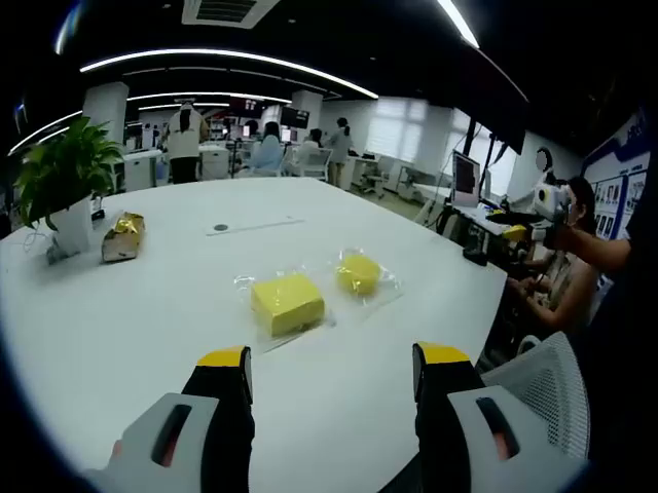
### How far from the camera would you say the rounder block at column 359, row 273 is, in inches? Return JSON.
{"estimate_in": 15}

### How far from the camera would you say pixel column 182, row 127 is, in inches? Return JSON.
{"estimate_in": 68}

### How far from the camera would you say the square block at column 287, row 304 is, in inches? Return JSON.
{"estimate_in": 11}

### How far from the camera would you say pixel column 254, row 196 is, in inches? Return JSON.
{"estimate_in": 31}

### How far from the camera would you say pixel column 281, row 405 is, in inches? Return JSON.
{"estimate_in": 7}

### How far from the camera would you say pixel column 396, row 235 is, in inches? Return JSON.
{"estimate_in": 27}

